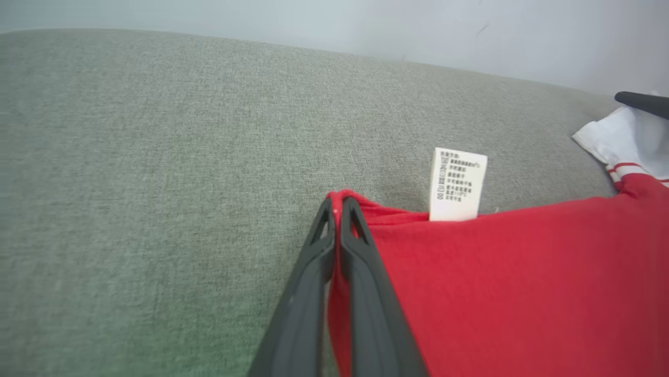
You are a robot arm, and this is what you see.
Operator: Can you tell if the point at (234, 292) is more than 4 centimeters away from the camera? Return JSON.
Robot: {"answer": true}
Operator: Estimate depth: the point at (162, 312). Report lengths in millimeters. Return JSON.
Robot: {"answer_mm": 98}
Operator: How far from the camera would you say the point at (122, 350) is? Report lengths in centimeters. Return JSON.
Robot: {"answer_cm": 9.1}
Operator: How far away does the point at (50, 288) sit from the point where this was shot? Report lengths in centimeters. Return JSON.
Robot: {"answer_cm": 9.3}
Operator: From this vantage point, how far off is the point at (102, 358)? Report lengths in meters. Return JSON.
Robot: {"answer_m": 0.089}
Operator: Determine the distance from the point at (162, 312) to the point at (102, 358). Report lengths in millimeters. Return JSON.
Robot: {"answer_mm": 26}
